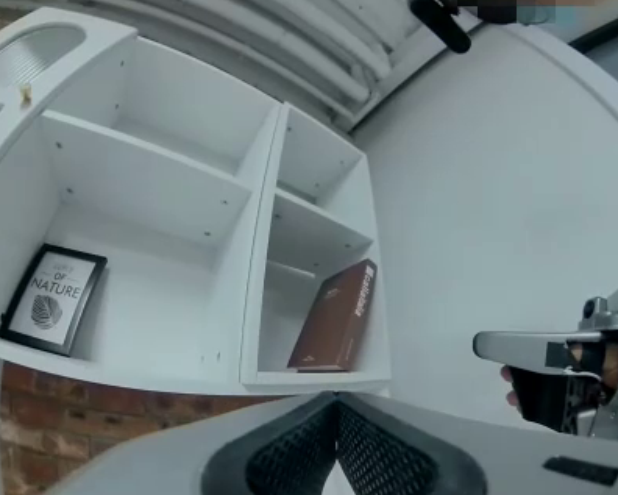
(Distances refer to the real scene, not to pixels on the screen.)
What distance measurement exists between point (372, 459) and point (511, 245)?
0.753 m

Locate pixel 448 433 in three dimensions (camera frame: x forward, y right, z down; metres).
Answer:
(0.056, 0.046, 0.062)

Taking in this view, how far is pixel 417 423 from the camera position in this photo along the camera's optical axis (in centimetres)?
6.5

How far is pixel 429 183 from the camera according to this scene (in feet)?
2.891

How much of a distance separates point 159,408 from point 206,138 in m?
0.701

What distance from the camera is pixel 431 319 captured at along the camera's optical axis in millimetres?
685

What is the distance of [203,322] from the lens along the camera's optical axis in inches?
18.18

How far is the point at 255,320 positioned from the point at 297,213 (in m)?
0.231

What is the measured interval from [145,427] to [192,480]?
553 mm

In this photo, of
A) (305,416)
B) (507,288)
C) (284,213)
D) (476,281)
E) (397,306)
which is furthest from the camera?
(397,306)

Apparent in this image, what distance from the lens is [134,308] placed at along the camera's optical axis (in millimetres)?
412

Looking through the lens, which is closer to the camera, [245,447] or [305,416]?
[245,447]

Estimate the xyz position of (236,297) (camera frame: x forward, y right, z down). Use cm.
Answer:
(32.7, -10.5, 7.0)

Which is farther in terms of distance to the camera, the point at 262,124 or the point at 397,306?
the point at 397,306

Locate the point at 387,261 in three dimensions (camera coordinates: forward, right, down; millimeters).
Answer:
(928, 322, 54)

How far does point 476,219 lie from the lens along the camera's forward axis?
0.670 meters

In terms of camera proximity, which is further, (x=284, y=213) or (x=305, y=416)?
(x=284, y=213)

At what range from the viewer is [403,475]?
0.051 meters

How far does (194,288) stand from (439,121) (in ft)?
3.842

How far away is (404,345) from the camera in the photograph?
2.380ft

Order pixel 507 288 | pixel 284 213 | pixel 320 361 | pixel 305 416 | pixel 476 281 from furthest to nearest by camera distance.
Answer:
pixel 476 281
pixel 507 288
pixel 284 213
pixel 320 361
pixel 305 416

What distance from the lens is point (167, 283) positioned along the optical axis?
470 mm

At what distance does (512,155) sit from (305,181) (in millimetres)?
717
